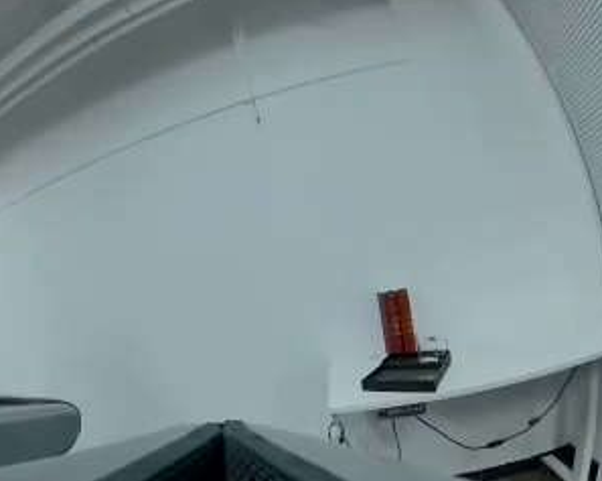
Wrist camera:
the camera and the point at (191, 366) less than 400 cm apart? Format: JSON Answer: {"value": true}
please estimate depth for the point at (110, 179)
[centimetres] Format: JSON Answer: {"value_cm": 163.3}
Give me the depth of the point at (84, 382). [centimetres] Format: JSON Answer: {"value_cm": 146.2}
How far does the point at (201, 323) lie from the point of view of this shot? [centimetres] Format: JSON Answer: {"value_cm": 145.6}
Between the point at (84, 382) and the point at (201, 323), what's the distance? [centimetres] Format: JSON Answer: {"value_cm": 94.4}
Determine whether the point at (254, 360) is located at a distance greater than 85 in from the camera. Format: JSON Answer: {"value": false}
